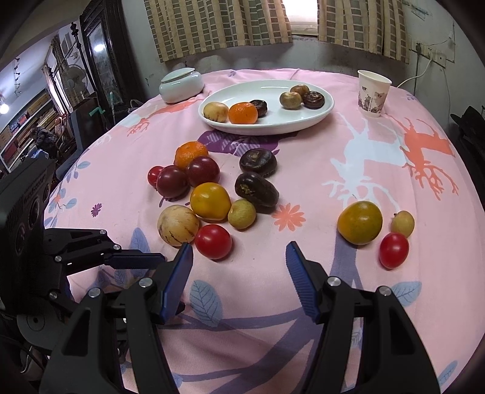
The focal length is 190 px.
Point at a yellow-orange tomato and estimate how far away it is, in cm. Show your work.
Pixel: (210, 200)
Edges: (191, 192), (229, 210)
Apparent size = √((229 − 191)² + (210 − 192)²) = 42 px
Physical size ≈ 4.1 cm
Distance from the camera = focal length × physical size / apparent size = 190 × 4.1 / 42 = 18.5 cm
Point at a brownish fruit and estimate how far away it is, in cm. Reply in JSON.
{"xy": [290, 100], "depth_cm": 29.6}
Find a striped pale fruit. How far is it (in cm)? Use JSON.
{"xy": [178, 225], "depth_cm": 16.1}
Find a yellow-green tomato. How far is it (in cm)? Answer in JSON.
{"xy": [360, 223], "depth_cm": 13.0}
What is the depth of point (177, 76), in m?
0.417
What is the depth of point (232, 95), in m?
0.384
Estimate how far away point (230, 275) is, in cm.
15.2
